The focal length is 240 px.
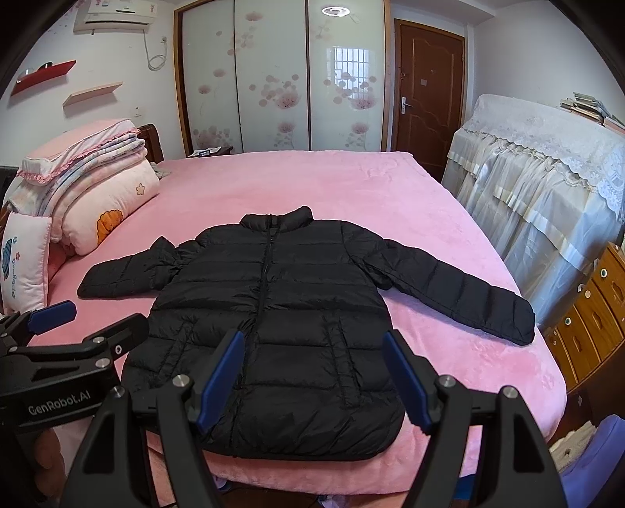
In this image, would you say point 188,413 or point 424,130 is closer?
point 188,413

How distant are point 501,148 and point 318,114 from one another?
5.108 ft

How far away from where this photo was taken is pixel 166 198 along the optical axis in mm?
986

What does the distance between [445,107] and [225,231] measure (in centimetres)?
289.8

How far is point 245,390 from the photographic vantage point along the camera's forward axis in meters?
0.291

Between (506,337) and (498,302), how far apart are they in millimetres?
85

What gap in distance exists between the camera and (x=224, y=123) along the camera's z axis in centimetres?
194.3

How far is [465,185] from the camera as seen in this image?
129.5 centimetres

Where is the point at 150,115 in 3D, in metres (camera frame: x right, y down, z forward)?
(-1.437, -1.350, 1.402)

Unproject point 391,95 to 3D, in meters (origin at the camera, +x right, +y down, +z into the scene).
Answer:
(0.796, -1.753, 1.859)

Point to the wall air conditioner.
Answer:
(116, 14)

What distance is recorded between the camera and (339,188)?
3.023 feet

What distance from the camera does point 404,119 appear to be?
87.21 inches

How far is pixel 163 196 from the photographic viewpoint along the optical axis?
39.50 inches

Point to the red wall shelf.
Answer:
(42, 76)

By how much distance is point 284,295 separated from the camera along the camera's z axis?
431 millimetres

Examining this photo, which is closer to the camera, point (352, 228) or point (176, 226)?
point (352, 228)

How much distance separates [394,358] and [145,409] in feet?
0.360

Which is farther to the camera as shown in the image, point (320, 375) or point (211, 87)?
point (211, 87)
